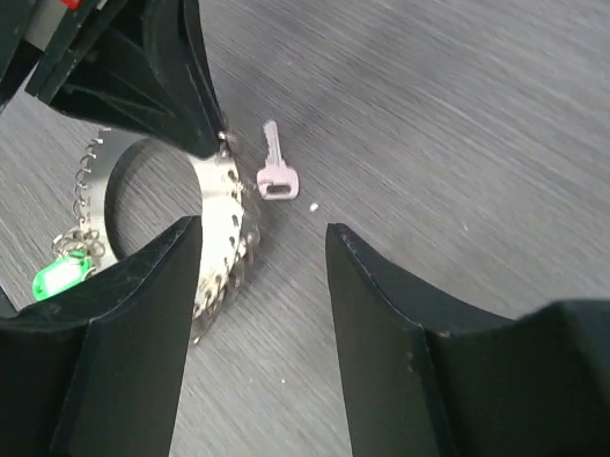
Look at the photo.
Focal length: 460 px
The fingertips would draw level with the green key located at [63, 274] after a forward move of 5.9 cm.
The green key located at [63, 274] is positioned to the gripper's left.
